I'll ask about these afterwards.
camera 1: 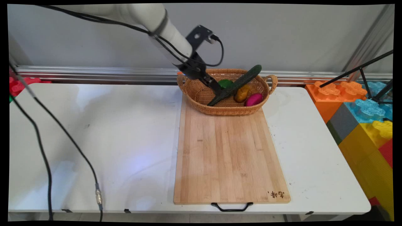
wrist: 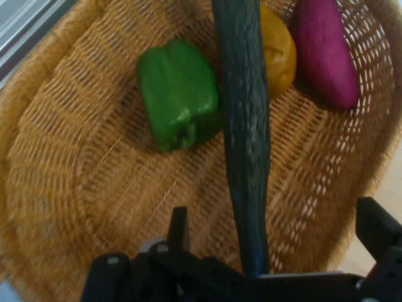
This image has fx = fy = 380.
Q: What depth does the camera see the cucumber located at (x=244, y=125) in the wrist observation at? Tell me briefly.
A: I'd estimate 0.251 m.
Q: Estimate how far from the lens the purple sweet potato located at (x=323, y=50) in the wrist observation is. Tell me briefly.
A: 0.328 m from the camera.
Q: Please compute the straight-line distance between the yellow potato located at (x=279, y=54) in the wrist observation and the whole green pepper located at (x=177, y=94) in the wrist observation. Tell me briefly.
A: Somewhere around 0.093 m.
